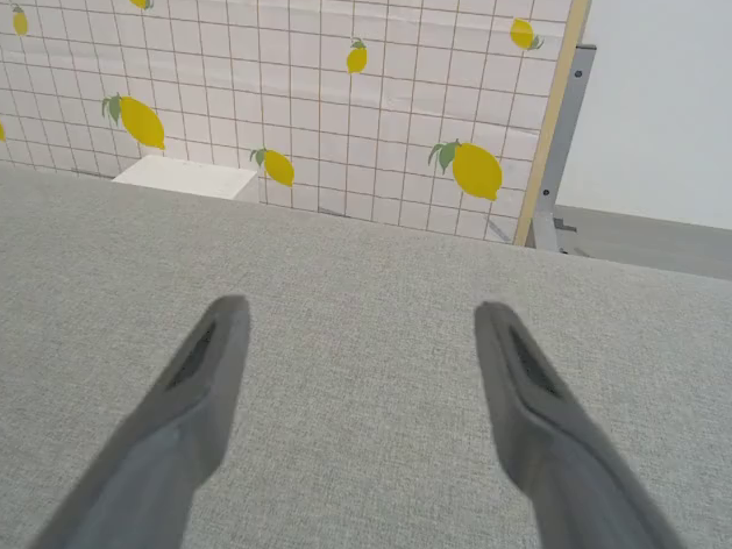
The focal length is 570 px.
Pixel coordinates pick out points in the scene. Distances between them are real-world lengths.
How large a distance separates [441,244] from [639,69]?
0.714 m

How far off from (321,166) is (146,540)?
925mm

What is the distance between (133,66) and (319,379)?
0.842 metres

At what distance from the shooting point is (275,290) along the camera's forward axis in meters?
0.356

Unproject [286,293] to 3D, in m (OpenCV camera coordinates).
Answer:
(-0.049, 0.012, 0.353)

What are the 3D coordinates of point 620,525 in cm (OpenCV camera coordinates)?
(3.0, 2.9, 6.8)

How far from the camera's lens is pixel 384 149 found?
3.026ft

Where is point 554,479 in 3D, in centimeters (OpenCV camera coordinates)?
(2.5, 2.7, 7.8)

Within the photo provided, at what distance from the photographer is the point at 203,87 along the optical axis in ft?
3.054

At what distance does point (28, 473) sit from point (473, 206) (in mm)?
796

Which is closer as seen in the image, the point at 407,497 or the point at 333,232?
the point at 407,497

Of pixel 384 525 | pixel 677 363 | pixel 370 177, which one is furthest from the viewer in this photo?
pixel 370 177

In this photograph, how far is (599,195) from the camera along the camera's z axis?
1073mm

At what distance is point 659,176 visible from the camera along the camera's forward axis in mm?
1027

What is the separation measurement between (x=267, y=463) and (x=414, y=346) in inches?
4.25

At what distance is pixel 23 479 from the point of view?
0.771 ft

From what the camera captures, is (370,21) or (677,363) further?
(370,21)

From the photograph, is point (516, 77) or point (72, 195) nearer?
point (72, 195)

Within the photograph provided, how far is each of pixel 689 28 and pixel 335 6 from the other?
54.9 centimetres

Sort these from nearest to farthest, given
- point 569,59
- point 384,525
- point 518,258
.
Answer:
point 384,525, point 518,258, point 569,59

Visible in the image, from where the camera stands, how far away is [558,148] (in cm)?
101.5

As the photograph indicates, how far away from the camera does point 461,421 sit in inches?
10.92

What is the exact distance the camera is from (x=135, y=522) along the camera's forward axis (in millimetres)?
65
